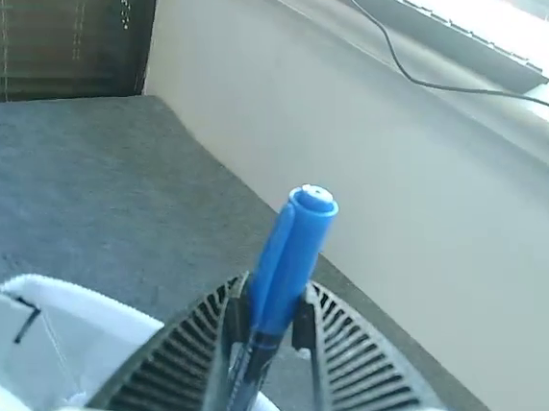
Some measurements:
How much more remote from the camera is the dark slatted panel at (57, 33) than the blue pen at (292, 249)? Give it in cm. A rough figure will do. Answer in JSON.
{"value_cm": 52}
Nearer to camera: point (316, 78), or point (29, 48)? Answer in JSON.
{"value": "point (316, 78)"}
Would you say point (547, 356) or point (311, 178) is farther from the camera? Answer in JSON.
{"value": "point (311, 178)"}
